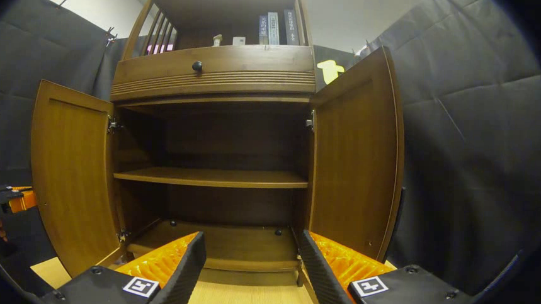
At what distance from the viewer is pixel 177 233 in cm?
64.3

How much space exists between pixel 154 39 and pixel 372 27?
157.7 cm

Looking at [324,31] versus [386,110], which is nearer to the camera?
[386,110]

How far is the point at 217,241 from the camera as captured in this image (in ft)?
2.075

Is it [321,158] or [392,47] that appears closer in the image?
[321,158]

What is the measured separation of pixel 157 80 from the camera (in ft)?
1.429

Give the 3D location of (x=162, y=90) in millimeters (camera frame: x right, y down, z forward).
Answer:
(-267, -174, 435)

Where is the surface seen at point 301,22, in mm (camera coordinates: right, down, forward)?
(109, -468, 521)

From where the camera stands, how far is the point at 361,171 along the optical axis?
259mm

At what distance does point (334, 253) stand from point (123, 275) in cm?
12.0

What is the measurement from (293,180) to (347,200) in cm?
21.0

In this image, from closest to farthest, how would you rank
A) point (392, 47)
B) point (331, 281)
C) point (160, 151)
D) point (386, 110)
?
point (331, 281) < point (386, 110) < point (160, 151) < point (392, 47)

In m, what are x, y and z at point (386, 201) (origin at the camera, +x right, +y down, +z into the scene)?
(0.130, 0.062, 0.194)

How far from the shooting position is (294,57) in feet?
1.504

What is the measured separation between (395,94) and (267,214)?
0.801 metres

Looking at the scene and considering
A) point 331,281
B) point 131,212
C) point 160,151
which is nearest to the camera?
point 331,281

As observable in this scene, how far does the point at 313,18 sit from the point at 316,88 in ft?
4.534

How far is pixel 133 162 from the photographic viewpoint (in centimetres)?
54.2

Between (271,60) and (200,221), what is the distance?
788mm

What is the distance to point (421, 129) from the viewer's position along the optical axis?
749mm

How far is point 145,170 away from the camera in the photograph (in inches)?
21.40

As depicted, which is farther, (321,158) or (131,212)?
(131,212)

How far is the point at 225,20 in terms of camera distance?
0.738 metres
